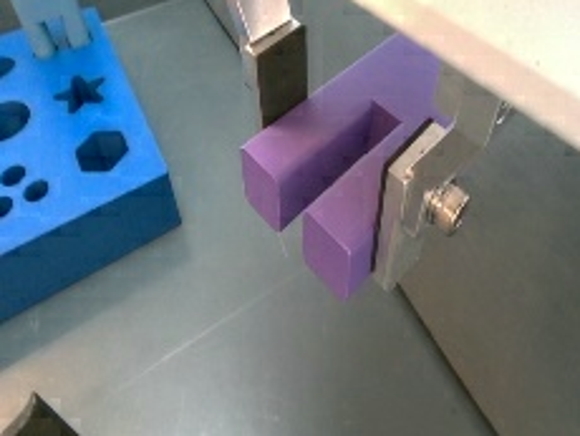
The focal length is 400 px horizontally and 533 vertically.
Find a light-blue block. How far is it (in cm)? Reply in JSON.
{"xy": [71, 212], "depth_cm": 30.1}
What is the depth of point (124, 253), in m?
0.344
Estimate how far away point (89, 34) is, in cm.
40.3
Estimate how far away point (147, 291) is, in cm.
33.2
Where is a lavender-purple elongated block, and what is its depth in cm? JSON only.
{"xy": [326, 160], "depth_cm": 14.6}
